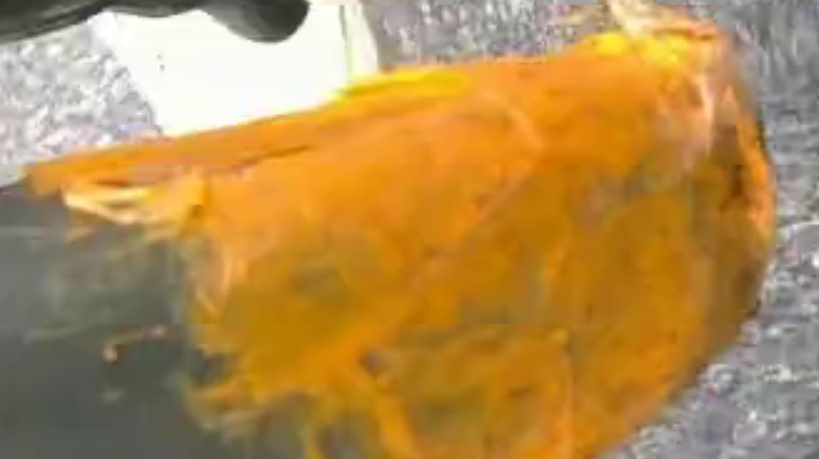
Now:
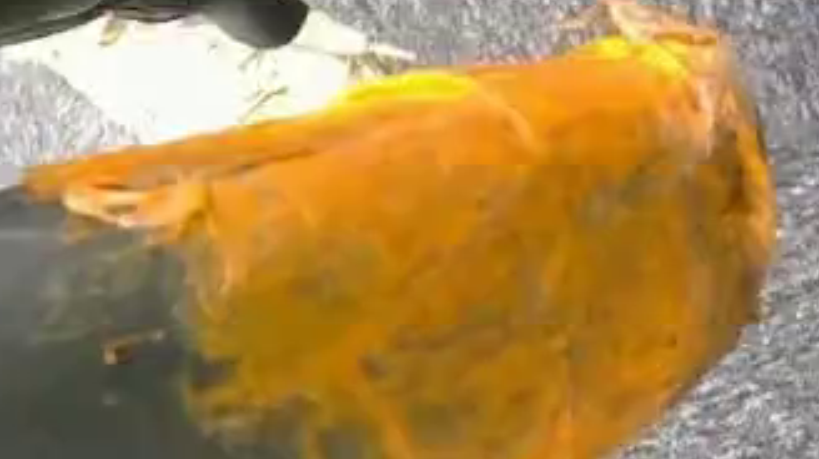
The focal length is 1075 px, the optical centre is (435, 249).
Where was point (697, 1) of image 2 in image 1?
out of view
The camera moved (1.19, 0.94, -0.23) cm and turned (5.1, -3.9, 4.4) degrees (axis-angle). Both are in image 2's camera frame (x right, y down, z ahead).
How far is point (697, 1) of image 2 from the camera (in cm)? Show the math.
In image 1: out of view, so can't triangulate
Estimated depth ≈ 58.1 cm
